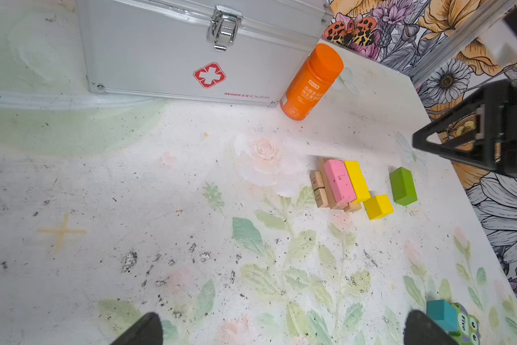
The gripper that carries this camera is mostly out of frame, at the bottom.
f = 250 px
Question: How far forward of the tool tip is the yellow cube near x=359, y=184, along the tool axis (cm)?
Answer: 27.7 cm.

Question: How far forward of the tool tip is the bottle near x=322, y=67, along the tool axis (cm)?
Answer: 32.4 cm.

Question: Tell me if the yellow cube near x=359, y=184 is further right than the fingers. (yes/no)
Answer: Yes.

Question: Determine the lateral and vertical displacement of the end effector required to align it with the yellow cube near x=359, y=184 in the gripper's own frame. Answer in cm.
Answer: Right by 11.6 cm / down by 8.2 cm.

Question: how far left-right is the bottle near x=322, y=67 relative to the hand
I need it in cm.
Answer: Right by 5.7 cm.

